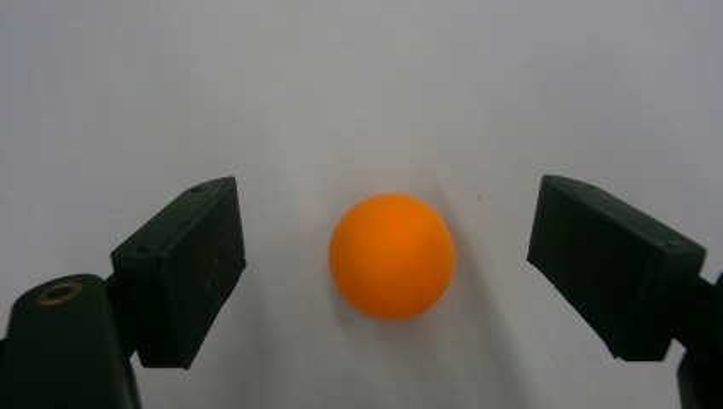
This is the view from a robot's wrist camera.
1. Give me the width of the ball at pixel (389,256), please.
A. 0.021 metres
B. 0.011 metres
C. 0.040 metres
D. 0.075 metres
C. 0.040 metres
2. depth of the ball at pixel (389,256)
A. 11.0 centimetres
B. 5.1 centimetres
A. 11.0 centimetres
